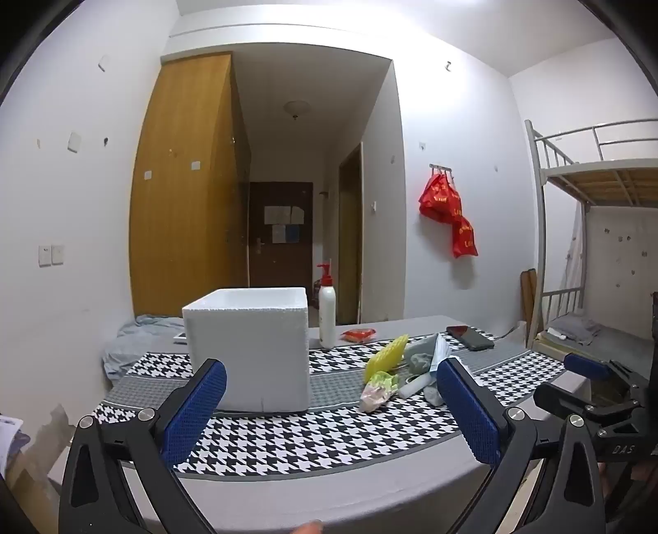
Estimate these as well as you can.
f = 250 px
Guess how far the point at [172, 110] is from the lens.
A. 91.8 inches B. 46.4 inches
B. 46.4 inches
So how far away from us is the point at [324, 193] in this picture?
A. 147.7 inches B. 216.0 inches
A. 147.7 inches
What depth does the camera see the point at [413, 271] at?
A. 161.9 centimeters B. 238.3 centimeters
A. 161.9 centimeters
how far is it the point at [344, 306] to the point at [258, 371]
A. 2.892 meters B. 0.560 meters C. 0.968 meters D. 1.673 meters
A. 2.892 meters
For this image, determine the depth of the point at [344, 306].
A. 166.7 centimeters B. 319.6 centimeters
B. 319.6 centimeters
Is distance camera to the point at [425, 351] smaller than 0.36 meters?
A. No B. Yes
A. No
